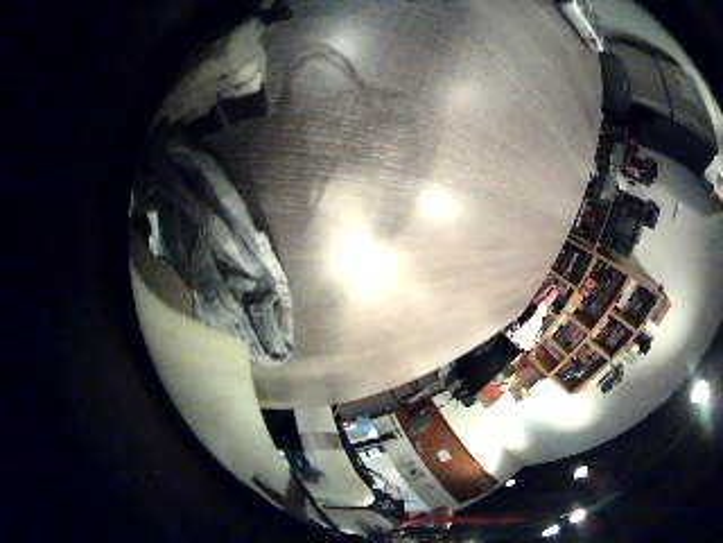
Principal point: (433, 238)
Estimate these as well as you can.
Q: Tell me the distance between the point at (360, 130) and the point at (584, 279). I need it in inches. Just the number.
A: 77.2
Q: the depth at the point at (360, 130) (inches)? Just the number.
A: 3.1
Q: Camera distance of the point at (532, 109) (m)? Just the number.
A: 0.128
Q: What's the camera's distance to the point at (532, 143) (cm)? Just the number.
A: 14.7
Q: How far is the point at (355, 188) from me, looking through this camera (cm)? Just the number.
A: 9.1
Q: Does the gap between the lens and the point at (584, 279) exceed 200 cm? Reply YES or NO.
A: NO
